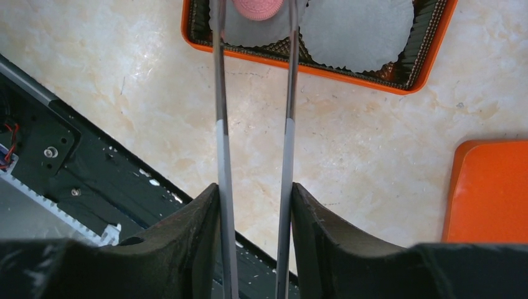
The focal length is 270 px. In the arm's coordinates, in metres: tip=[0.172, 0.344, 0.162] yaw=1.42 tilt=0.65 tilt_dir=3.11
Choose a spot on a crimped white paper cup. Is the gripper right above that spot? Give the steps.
Crimped white paper cup: at (249, 34)
Going straight down, the gripper lands at: (271, 140)
Gap right in the picture ≈ -0.021 m
Gap up in the picture ≈ 0.103 m
Picture right, in the arm's axes = (cos(yaw), sin(yaw)) = (cos(1.42), sin(1.42)) = (0.150, 0.989)
Picture up, in the arm's axes = (-sin(yaw), cos(yaw)) = (-0.989, 0.150)
Move = gap right × picture right + gap up × picture up = -0.021 × (0.150, 0.989) + 0.103 × (-0.989, 0.150) = (-0.105, -0.005) m
Goal = tip + move = (0.172, 0.344) + (-0.105, -0.005) = (0.067, 0.339) m
Distance to move = √((-0.105)² + (-0.005)²) = 0.105 m
Lined up (within 0.02 m)? 0.105 ≥ 0.02, so no
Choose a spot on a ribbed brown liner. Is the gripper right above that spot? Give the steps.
Ribbed brown liner: at (429, 31)
Going straight down, the gripper lands at: (271, 140)
Gap right in the picture ≈ 0.127 m
Gap up in the picture ≈ 0.099 m
Picture right, in the arm's axes = (cos(yaw), sin(yaw)) = (cos(1.42), sin(1.42)) = (0.150, 0.989)
Picture up, in the arm's axes = (-sin(yaw), cos(yaw)) = (-0.989, 0.150)
Move = gap right × picture right + gap up × picture up = 0.127 × (0.150, 0.989) + 0.099 × (-0.989, 0.150) = (-0.079, 0.140) m
Goal = tip + move = (0.172, 0.344) + (-0.079, 0.140) = (0.093, 0.484) m
Distance to move = √((-0.079)² + 0.140²) = 0.161 m
Lined up (within 0.02 m)? 0.161 ≥ 0.02, so no
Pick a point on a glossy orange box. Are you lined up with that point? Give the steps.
Glossy orange box: at (398, 87)
Going straight down, the gripper lands at: (271, 140)
Gap right in the picture ≈ 0.108 m
Gap up in the picture ≈ 0.056 m
Picture right, in the arm's axes = (cos(yaw), sin(yaw)) = (cos(1.42), sin(1.42)) = (0.150, 0.989)
Picture up, in the arm's axes = (-sin(yaw), cos(yaw)) = (-0.989, 0.150)
Move = gap right × picture right + gap up × picture up = 0.108 × (0.150, 0.989) + 0.056 × (-0.989, 0.150) = (-0.039, 0.115) m
Goal = tip + move = (0.172, 0.344) + (-0.039, 0.115) = (0.133, 0.459) m
Distance to move = √((-0.039)² + 0.115²) = 0.121 m
Lined up (within 0.02 m)? 0.121 ≥ 0.02, so no
